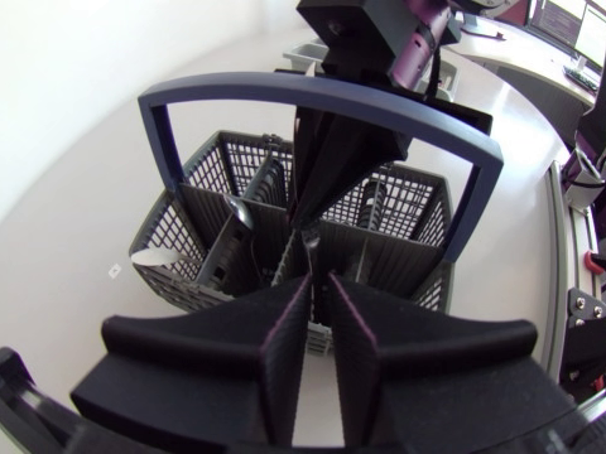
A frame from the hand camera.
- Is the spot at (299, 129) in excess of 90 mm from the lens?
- yes
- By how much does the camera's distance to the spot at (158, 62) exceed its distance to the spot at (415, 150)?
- About 156 mm.
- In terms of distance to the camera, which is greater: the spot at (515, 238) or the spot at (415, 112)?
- It would be the spot at (515, 238).
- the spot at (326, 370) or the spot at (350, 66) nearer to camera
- The nearer one is the spot at (350, 66).
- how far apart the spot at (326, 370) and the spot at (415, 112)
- approx 229 mm
